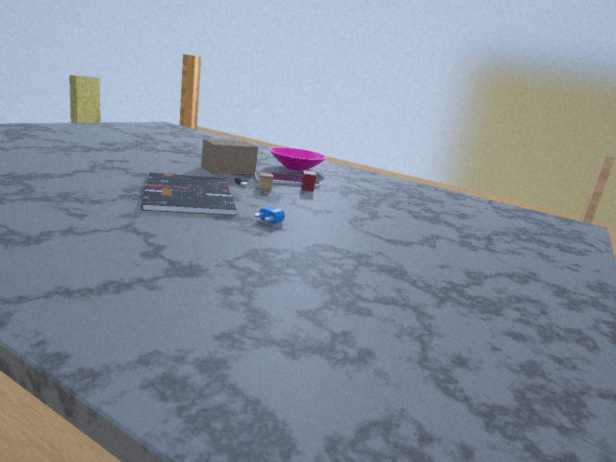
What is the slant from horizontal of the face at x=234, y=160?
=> 90°.
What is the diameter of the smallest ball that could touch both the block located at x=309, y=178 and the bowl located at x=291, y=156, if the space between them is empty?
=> 4.8 inches.
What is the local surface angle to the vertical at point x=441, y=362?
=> 90°.
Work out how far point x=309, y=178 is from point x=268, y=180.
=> 3.6 inches.
